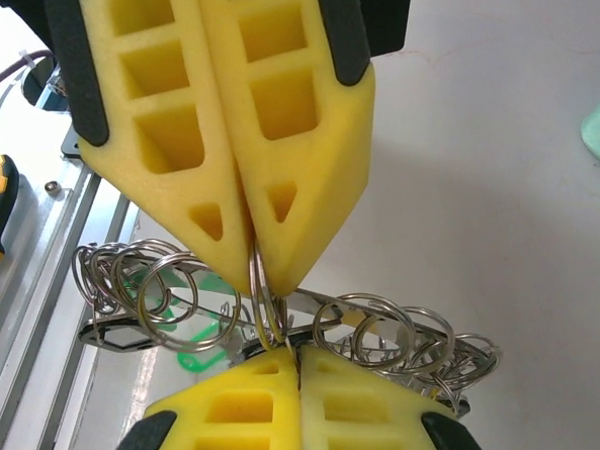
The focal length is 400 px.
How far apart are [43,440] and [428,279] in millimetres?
265

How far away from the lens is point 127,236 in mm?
297

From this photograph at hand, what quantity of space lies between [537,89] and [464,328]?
0.257 meters

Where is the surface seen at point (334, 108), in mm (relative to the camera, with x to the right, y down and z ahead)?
(6, -19, 64)

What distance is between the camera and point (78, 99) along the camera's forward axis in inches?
2.65

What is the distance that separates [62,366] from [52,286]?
2.29 inches

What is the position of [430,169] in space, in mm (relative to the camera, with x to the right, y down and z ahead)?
(108, -46, 332)

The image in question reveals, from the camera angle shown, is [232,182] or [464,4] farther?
[464,4]

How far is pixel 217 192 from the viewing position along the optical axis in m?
0.064

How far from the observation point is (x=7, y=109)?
35.6 centimetres

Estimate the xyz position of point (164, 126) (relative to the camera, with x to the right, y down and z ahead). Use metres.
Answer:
(-0.023, -0.017, 0.068)

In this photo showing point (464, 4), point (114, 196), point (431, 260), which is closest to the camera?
point (431, 260)

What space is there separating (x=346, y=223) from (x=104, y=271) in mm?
210

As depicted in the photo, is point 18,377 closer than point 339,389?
No

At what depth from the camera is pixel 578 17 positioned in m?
0.435

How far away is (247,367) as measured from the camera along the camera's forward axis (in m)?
0.079

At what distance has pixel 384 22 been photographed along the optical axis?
11.6 centimetres

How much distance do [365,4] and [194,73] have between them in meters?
0.067

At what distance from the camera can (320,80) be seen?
0.064 m

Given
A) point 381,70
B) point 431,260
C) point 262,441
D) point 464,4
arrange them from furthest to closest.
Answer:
point 464,4 > point 381,70 > point 431,260 > point 262,441

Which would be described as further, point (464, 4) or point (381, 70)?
point (464, 4)

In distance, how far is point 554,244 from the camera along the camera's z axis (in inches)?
11.80

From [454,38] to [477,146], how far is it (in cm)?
14.5
